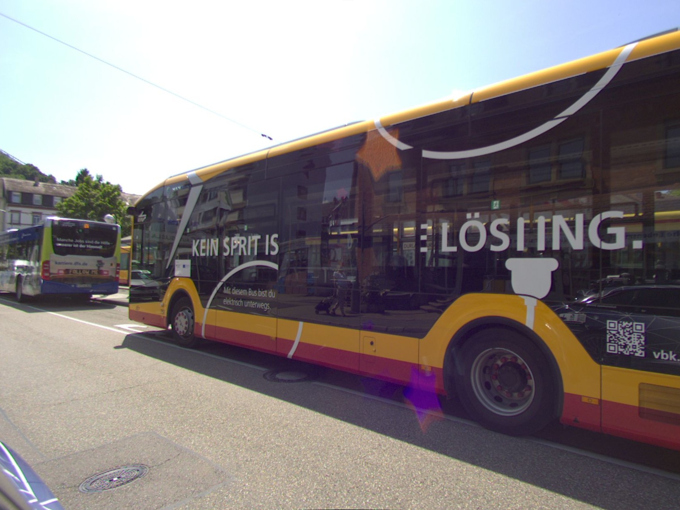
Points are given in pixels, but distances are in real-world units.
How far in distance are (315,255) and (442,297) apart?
5121 mm

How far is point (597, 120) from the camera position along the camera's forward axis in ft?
10.4

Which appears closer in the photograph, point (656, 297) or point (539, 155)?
point (656, 297)

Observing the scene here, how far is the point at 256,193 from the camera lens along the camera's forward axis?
6.48m

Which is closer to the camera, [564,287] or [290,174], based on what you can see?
[564,287]

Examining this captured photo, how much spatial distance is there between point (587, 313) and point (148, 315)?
804 centimetres

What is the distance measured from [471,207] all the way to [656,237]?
4.77 feet

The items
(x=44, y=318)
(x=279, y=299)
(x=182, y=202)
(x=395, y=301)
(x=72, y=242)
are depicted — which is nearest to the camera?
(x=395, y=301)

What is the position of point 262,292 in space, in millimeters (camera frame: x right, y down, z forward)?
(-1106, 514, 6058)

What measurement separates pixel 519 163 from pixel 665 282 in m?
1.43

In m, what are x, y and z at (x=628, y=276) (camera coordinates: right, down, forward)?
(2.14, 0.15, 3.09)

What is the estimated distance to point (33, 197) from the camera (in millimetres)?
76506

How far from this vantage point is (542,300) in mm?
3491

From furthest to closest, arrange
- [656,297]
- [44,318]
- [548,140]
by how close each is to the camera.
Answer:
[44,318] > [548,140] > [656,297]

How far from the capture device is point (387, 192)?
275 inches

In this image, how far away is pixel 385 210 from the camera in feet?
24.4

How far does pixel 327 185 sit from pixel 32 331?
819 centimetres

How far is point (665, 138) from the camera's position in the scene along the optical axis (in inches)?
126

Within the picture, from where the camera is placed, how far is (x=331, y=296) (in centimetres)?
505

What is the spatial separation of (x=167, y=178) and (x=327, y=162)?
4.46 metres

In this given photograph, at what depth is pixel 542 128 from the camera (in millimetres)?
3487

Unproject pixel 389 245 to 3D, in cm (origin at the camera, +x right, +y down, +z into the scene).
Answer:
(87, -16, 749)

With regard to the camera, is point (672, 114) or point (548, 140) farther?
point (548, 140)
